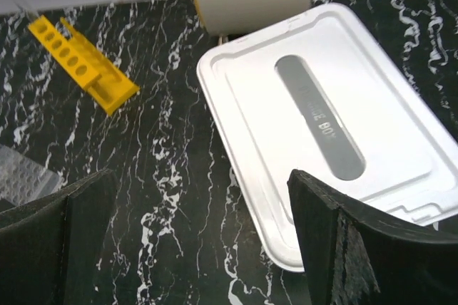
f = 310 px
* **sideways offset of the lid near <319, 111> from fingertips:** Right by 126 millimetres
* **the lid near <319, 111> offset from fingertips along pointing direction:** 163 millimetres
